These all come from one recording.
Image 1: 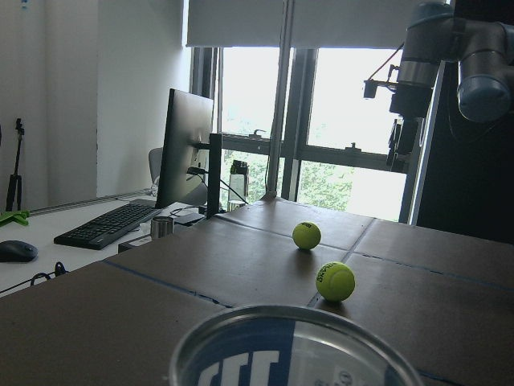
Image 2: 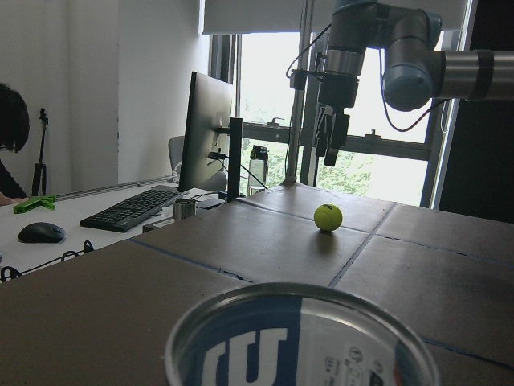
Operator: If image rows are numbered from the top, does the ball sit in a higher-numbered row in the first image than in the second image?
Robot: Yes
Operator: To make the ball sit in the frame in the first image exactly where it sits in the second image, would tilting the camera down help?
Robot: Yes
